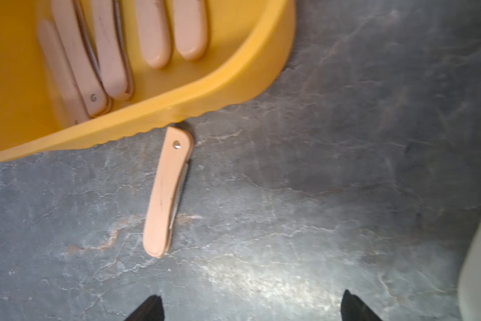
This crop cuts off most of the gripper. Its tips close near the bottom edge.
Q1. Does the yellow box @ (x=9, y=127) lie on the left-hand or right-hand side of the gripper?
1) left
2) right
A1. 1)

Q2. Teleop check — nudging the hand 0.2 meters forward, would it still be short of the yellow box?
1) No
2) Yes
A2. 1)

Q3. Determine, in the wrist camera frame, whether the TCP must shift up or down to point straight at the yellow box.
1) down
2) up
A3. 2)

